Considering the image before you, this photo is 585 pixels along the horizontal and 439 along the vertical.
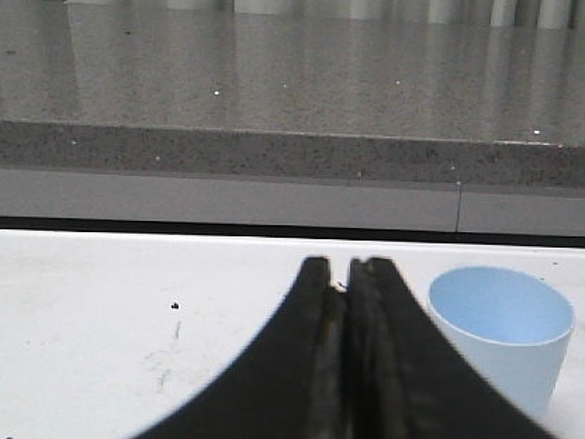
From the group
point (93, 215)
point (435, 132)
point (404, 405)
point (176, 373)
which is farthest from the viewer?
point (93, 215)

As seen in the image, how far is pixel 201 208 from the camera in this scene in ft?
2.001

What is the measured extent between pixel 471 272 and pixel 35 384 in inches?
10.29

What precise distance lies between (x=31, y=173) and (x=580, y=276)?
46.1 cm

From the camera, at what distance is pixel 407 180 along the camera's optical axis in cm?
57.9

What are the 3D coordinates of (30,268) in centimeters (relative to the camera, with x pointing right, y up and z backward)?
(-19.7, -3.5, -55.3)

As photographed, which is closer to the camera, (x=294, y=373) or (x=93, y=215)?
(x=294, y=373)

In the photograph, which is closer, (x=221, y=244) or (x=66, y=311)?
(x=66, y=311)

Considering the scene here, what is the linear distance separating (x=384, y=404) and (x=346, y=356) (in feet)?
0.102

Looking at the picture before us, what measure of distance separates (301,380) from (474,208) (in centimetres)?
54.1

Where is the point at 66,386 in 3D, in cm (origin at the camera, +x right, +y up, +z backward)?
(-13.0, -9.5, -43.0)

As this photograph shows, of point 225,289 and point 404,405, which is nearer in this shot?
point 404,405

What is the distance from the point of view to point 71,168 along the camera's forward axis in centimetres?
59.6

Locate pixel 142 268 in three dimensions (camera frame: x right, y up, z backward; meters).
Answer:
(-0.115, -0.037, -0.556)

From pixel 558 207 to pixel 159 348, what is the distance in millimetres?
353

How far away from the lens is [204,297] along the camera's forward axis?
20.38 inches

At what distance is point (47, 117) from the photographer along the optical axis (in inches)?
23.02

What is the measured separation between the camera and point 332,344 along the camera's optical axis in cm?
9.7

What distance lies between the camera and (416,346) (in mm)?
90

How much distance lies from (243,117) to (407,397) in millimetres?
537

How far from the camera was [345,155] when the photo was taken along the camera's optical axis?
0.572 meters

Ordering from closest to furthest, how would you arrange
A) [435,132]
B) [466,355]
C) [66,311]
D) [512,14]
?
1. [466,355]
2. [66,311]
3. [435,132]
4. [512,14]

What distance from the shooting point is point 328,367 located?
89mm
